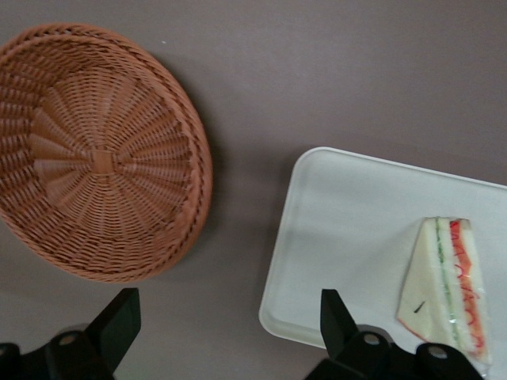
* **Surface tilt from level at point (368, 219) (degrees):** 0
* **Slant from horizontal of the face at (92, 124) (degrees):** 2
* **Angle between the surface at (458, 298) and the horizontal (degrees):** 48
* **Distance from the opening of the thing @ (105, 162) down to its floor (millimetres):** 46
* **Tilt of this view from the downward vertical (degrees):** 18
